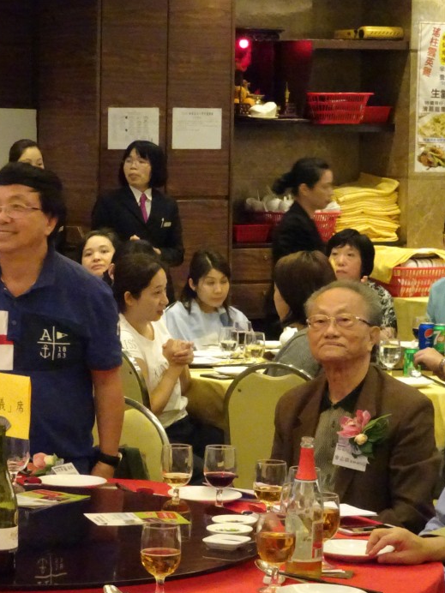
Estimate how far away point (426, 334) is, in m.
8.767
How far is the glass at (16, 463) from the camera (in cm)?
532.9
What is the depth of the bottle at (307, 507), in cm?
440.2
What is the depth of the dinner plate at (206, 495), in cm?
527.1
